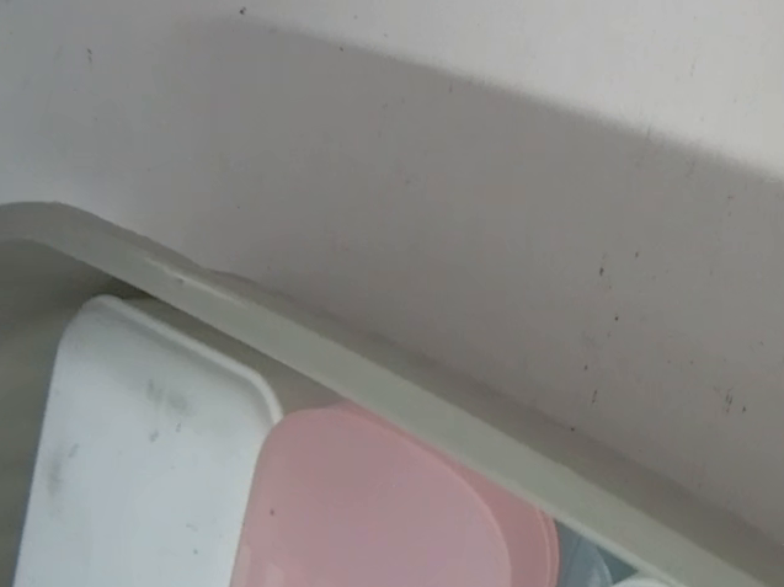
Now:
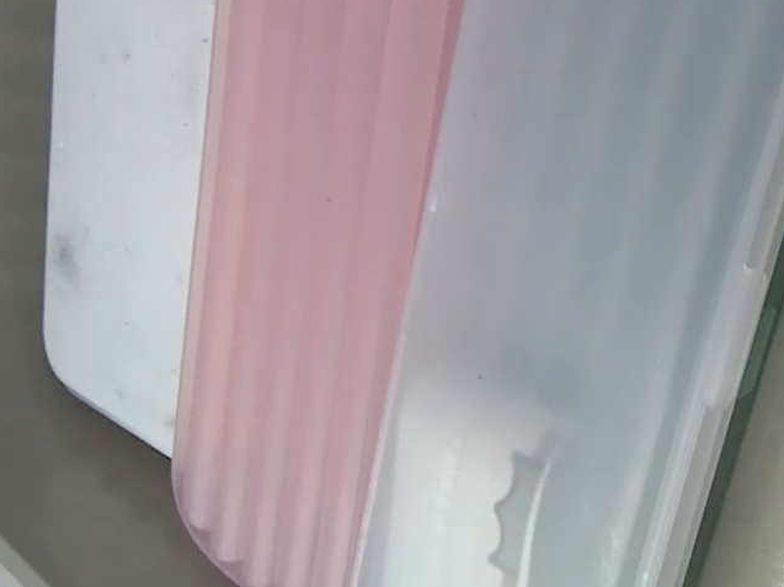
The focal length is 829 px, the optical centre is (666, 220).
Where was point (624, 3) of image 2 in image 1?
out of view
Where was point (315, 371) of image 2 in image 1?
out of view
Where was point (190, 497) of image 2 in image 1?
out of view
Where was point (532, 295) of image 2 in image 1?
out of view
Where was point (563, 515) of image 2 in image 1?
out of view
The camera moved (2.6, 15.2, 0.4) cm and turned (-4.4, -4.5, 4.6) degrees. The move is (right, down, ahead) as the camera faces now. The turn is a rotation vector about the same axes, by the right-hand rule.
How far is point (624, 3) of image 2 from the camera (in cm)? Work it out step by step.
Match in image 1: out of view, so can't triangulate
Estimated depth ≈ 15.1 cm
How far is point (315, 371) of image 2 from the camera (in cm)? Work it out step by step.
Match in image 1: out of view, so can't triangulate
Estimated depth ≈ 19.9 cm
